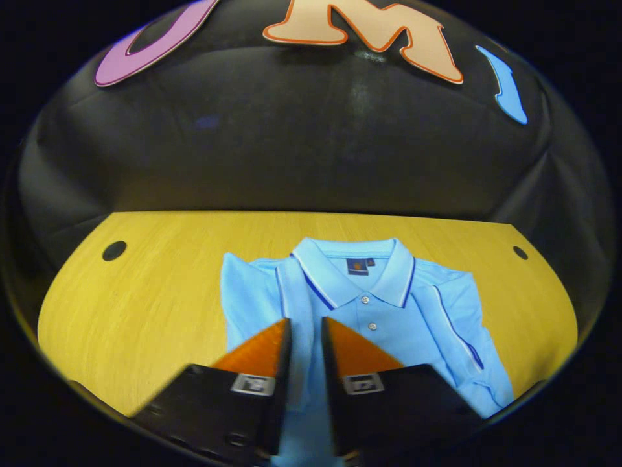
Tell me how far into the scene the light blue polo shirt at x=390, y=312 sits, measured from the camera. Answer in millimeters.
about 191 mm
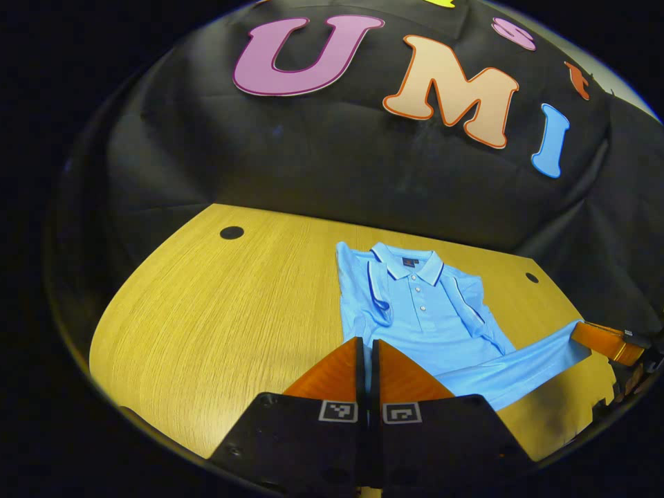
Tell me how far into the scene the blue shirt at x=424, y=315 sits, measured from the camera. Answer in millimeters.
about 314 mm
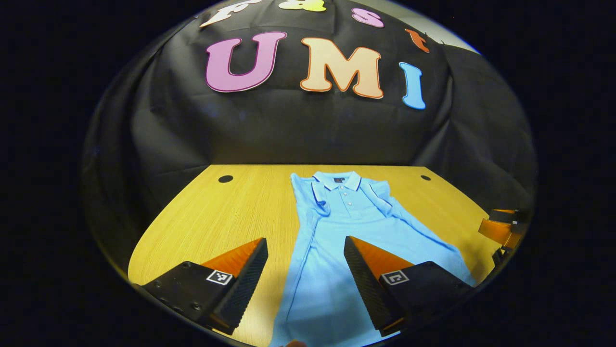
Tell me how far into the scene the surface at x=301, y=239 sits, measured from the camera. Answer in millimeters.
about 263 mm
